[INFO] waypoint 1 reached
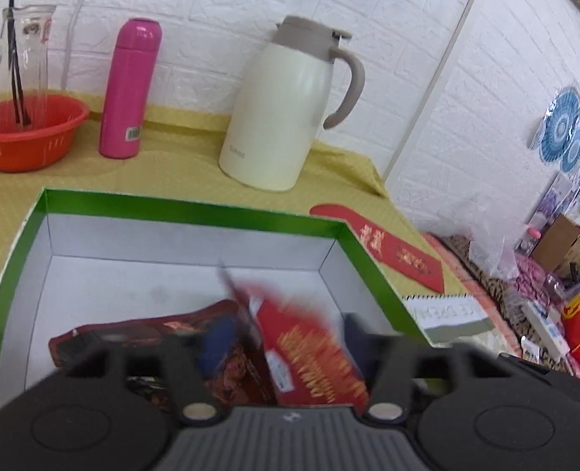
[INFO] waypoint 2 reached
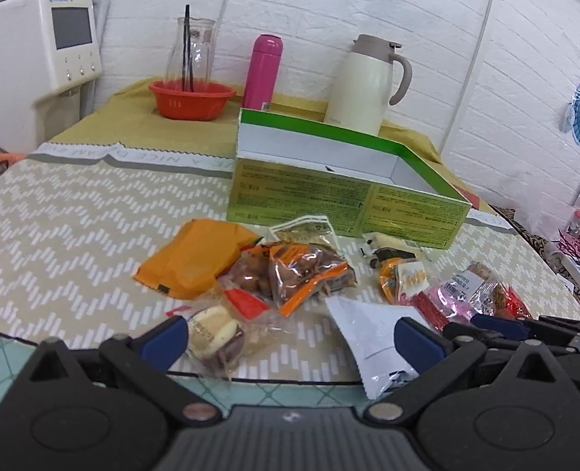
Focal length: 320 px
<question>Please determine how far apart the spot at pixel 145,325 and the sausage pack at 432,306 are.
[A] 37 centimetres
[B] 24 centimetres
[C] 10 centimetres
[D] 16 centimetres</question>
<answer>B</answer>
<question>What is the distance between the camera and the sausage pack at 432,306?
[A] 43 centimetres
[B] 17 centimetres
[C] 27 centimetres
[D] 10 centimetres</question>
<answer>C</answer>
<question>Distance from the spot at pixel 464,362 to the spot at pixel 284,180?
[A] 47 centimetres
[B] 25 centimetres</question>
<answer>B</answer>
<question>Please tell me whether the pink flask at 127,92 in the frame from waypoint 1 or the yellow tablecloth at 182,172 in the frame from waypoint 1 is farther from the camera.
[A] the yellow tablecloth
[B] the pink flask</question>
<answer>A</answer>
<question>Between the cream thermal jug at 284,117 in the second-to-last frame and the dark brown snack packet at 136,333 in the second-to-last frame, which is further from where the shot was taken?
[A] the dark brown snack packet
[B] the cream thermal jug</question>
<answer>B</answer>
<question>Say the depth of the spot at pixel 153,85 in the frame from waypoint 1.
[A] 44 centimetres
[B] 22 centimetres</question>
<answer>A</answer>
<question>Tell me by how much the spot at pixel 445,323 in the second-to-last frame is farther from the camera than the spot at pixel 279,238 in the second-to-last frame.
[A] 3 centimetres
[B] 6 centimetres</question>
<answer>B</answer>
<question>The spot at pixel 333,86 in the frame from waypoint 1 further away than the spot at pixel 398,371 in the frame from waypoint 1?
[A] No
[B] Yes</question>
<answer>B</answer>
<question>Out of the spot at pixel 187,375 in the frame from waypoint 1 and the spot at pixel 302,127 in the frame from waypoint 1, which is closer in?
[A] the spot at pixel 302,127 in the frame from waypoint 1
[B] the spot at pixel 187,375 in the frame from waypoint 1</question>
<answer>B</answer>
